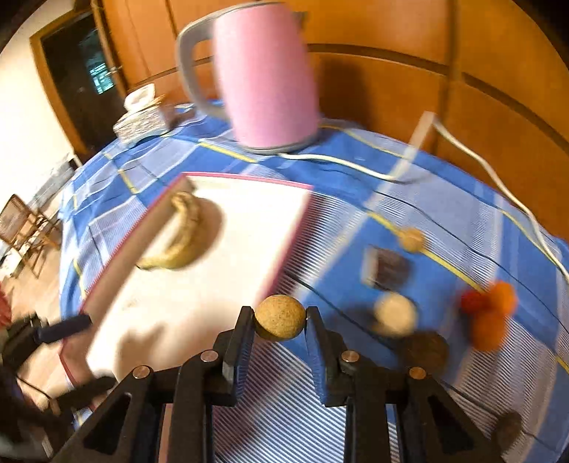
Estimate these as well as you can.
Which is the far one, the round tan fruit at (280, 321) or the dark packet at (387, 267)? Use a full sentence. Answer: For the round tan fruit at (280, 321) versus the dark packet at (387, 267), the deeper object is the dark packet.
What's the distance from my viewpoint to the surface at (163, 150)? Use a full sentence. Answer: The distance from the camera to the surface at (163, 150) is 44.6 cm.
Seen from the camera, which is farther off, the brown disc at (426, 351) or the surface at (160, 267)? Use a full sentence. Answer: Of the brown disc at (426, 351) and the surface at (160, 267), the one with the larger depth is the surface at (160, 267).
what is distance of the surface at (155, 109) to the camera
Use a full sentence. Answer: The surface at (155, 109) sits 47.4 cm from the camera.
